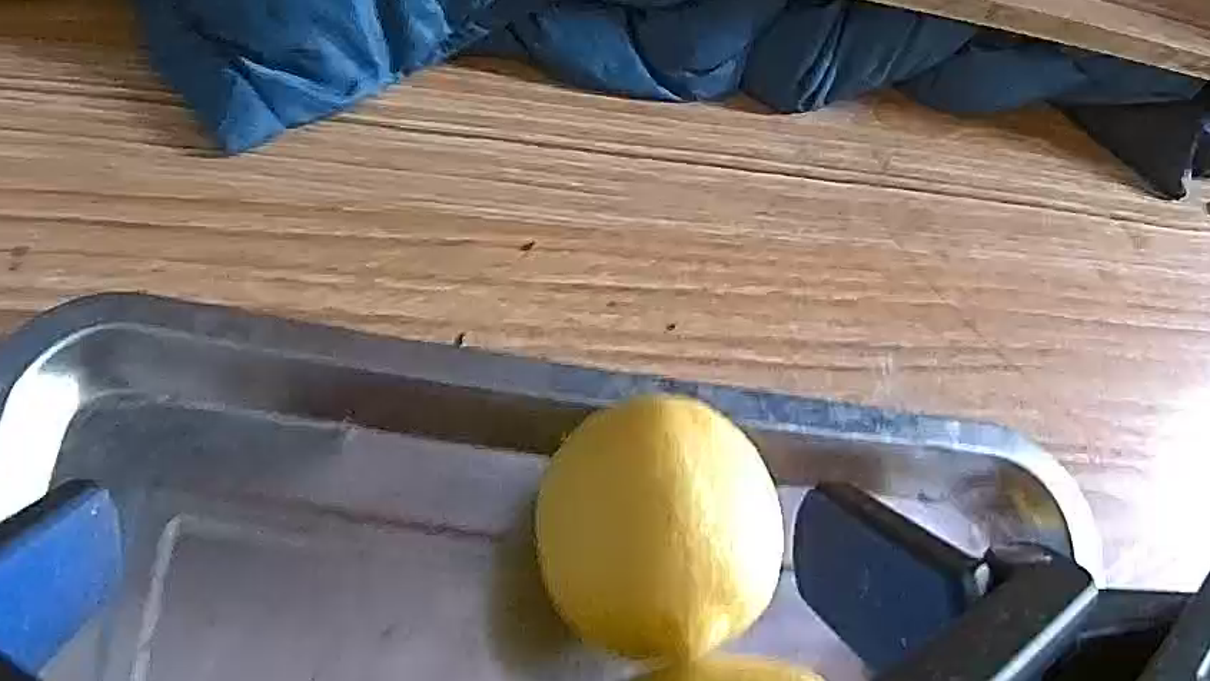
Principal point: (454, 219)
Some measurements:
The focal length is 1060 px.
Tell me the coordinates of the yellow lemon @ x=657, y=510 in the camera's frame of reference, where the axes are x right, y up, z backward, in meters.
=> (0.040, -0.057, -0.203)
